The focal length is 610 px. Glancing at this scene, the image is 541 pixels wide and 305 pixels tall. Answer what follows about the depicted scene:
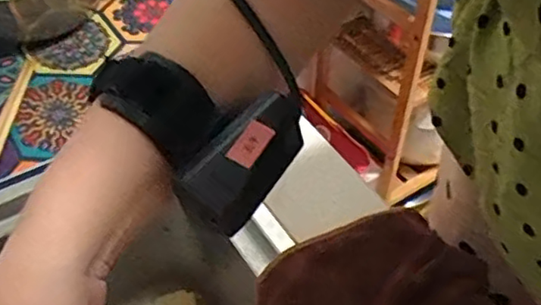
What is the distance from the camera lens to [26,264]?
0.739 feet

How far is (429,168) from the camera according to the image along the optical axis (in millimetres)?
1270

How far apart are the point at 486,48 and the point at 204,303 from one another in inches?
15.15

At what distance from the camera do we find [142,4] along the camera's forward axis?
27.84 inches

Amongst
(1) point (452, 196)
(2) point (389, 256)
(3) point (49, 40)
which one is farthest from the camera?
(3) point (49, 40)

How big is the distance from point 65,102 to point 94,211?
14.94 inches

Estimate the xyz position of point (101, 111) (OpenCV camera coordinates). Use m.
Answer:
(-0.075, -0.018, 0.268)

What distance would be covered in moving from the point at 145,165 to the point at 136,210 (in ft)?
0.074

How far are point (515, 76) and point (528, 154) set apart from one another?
0.166 ft

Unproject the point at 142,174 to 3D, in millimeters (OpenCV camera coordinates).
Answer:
(-55, 9, 260)

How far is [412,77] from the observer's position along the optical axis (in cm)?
100.4

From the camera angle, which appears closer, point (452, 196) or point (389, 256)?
point (389, 256)

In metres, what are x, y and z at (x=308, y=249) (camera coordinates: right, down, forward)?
(0.029, 0.075, 0.471)

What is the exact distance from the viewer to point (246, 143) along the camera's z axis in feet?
0.885

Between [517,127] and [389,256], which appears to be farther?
[389,256]

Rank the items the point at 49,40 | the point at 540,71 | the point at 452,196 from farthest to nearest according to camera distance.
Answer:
the point at 49,40 → the point at 452,196 → the point at 540,71

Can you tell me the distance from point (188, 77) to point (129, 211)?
2.64 inches

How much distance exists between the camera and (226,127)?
27.7cm

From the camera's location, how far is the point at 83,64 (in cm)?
63.9

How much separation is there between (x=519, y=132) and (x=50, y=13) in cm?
47.5

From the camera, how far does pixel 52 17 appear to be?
0.636 m

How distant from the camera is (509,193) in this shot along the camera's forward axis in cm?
42.0

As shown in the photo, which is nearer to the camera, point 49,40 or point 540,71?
point 540,71
